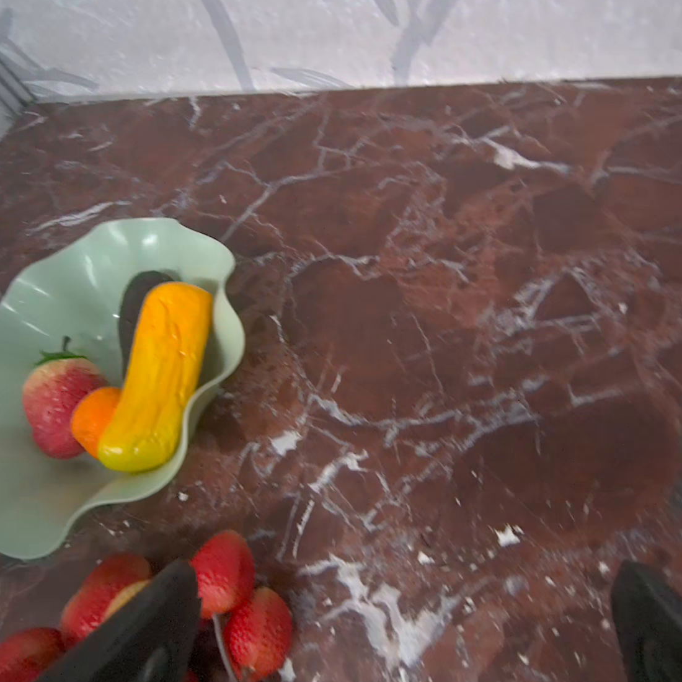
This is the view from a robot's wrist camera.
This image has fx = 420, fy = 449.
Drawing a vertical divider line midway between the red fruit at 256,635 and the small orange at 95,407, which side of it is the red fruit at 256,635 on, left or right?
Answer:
right
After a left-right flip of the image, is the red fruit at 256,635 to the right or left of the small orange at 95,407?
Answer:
left
